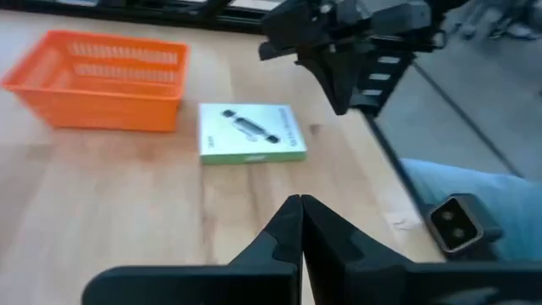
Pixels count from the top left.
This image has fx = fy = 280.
lens-to-surface at (x=252, y=131) distance	0.32 m
direct distance the surface at (x=422, y=144)–the surface at (x=252, y=131)	1.74 m
spatial distance the surface at (x=518, y=116) to the surface at (x=522, y=35)	1.60 m
distant one of the surface at (x=85, y=191), the surface at (x=478, y=158)	the surface at (x=478, y=158)
lens-to-surface at (x=480, y=243) distance	0.24 m
farther from viewpoint the surface at (x=522, y=35) vs the surface at (x=518, y=116)	the surface at (x=522, y=35)
